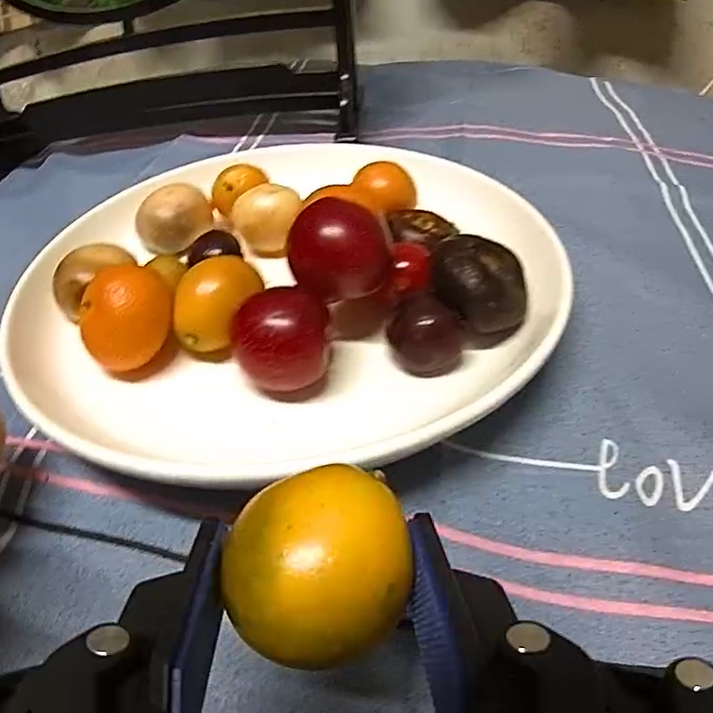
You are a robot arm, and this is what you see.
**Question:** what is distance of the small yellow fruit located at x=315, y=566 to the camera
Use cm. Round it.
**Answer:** 10

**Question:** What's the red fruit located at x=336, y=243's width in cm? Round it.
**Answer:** 4

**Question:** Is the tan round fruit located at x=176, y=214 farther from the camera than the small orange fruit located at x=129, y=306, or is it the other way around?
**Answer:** tan round fruit

